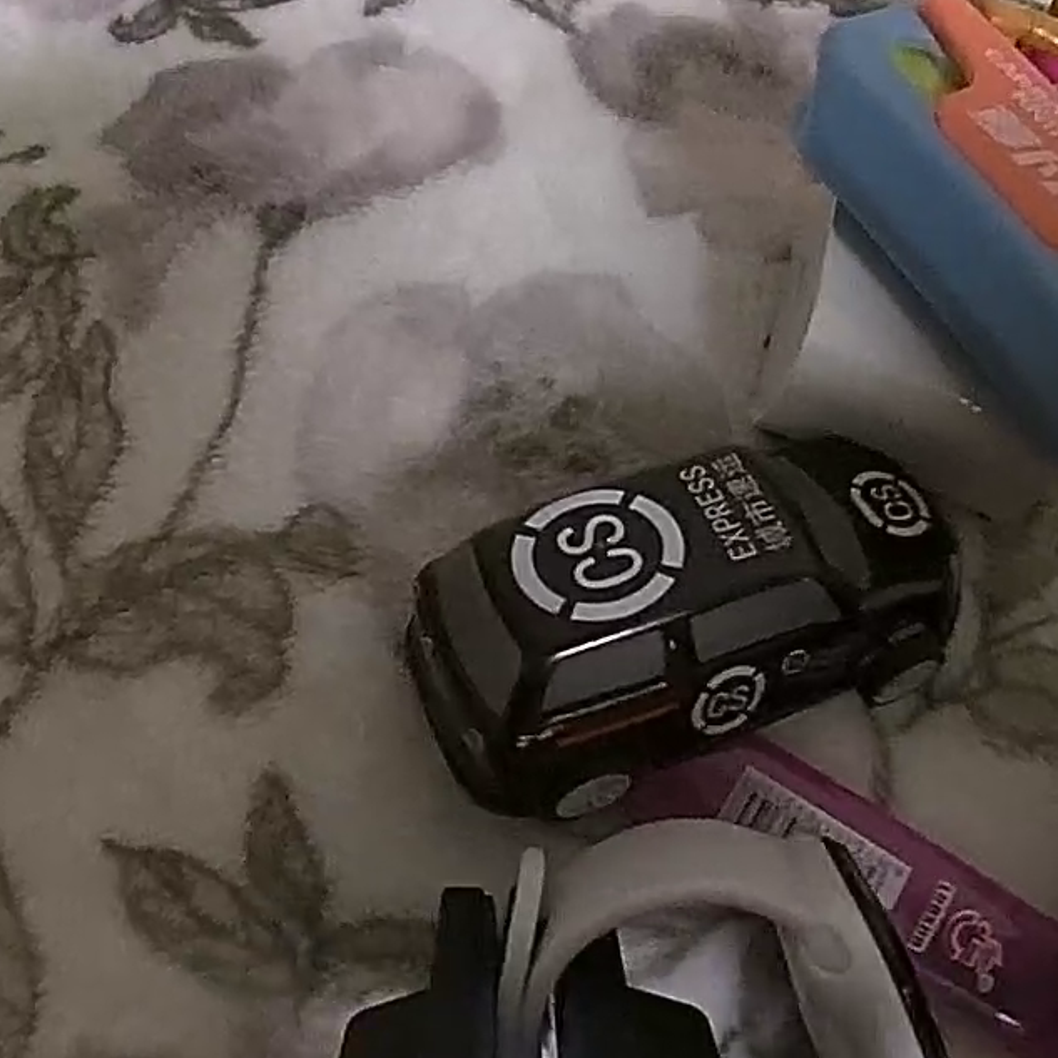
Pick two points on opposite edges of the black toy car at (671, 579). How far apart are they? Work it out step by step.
True size ≈ 3.2 cm
Edge pixels: (632, 477), (730, 735)
Size in the image = √((730 − 632)² + (735 − 477)²) = 276 px
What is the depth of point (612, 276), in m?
0.152
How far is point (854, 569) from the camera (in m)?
0.116
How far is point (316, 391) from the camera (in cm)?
14.6
